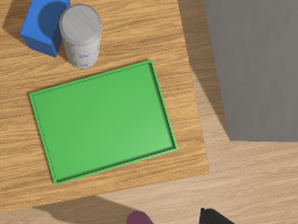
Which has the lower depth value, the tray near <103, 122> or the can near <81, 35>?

can

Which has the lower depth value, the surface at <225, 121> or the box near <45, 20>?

box near <45, 20>

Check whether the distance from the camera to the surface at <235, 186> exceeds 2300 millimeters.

no

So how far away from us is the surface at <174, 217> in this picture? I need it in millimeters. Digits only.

1145

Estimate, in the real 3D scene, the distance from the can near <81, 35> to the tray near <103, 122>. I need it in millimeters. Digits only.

168

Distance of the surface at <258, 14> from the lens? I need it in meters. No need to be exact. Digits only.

0.93

